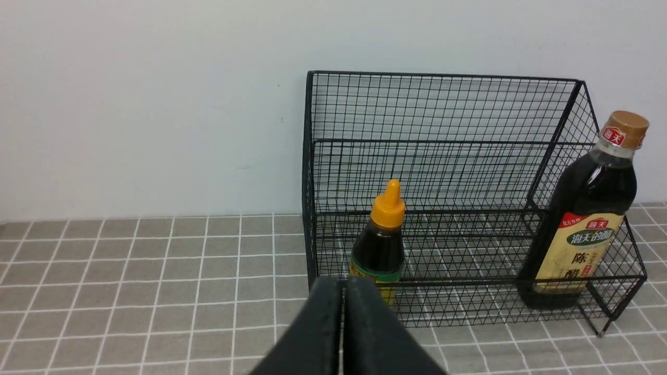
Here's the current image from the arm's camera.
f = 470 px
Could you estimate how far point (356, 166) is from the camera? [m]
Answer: roughly 0.668 meters
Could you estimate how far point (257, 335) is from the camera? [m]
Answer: roughly 0.558 meters
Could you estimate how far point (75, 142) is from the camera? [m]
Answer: roughly 0.590 meters
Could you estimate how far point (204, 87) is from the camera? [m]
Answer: roughly 0.559 meters
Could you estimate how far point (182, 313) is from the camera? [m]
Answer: roughly 0.575 meters
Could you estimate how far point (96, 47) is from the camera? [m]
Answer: roughly 0.512 meters
